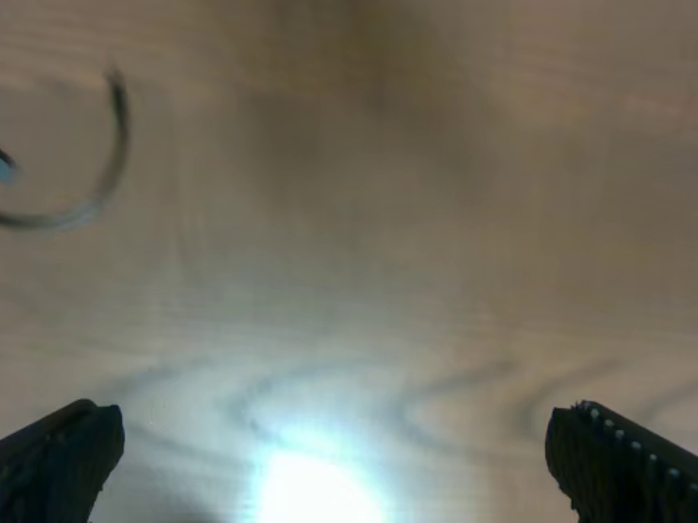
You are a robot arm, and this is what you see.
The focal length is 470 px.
distance camera the spot at (335, 310)
Report lengths in millimeters. Tell me briefly.
Answer:
333mm.
How far away from the viewer does the spot at (496, 445) sit, in millimeters? Answer in a sentence.
Answer:
The depth is 346mm.
Report the depth value at the spot at (543, 445). Report lengths in millimeters. Tell me briefly.
Answer:
351mm, roughly.
So how far away from us is the spot at (666, 217) in this picture, in millimeters? Tell me briefly.
Answer:
Close to 366mm.
How far would I have to move to get from the spot at (335, 310) to the spot at (496, 445) in a straight line, in millimeters? Tell me briefly.
Answer:
Around 155mm, point to point.
Where along the depth axis is the spot at (119, 326), counting from the camera, in millimeters? Answer in a sentence.
Answer:
It's about 315mm away.
